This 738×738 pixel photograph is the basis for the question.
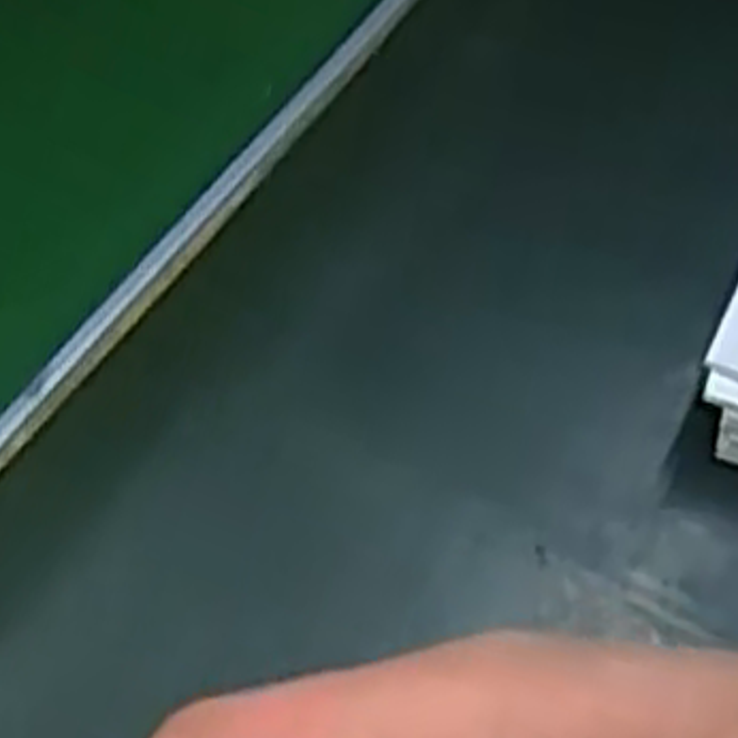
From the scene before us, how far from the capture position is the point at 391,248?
54.6 centimetres

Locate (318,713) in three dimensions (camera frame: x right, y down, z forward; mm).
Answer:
(-8, 52, 248)

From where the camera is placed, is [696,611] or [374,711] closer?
[374,711]

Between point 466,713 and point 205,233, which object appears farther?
point 205,233

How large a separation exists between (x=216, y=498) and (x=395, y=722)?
0.24 metres

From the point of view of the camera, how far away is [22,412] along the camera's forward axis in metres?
0.48

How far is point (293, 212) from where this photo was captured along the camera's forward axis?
21.36 inches

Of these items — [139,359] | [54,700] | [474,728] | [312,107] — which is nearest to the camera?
[474,728]

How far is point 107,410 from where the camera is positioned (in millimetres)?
487

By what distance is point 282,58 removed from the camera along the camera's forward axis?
795 mm

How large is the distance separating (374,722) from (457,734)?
0.01 metres

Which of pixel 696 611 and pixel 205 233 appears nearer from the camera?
pixel 696 611

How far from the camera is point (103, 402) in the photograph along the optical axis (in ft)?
1.60

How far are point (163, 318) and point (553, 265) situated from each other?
0.13 meters

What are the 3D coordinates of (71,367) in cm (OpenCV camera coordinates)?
(-9.3, 0.0, 49.3)

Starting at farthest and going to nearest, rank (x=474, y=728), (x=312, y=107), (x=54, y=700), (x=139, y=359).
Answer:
(x=312, y=107) > (x=139, y=359) > (x=54, y=700) > (x=474, y=728)

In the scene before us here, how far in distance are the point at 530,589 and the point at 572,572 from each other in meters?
0.01

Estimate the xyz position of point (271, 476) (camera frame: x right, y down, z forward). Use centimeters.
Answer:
(-2.9, 3.2, 48.1)

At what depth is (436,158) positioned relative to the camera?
22.04 inches

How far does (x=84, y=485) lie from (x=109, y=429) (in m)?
0.02

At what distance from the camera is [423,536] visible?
0.47 metres

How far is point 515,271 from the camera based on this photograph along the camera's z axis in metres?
0.54

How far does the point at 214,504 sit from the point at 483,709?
24.0 centimetres
